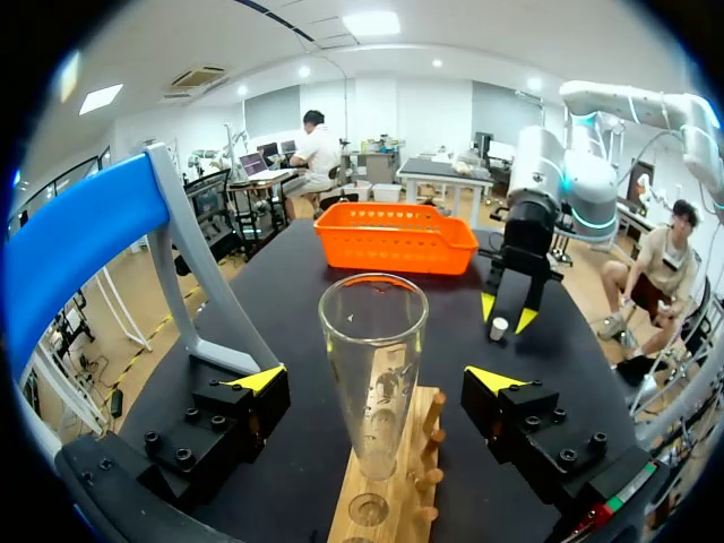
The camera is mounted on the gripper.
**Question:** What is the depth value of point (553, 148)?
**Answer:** 0.275m.

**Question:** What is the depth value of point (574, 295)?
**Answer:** 1.540m.

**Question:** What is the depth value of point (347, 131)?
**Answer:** 4.408m.

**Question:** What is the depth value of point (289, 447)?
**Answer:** 0.185m.

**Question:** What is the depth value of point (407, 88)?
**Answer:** 3.670m.

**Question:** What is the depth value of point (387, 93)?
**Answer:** 3.648m.

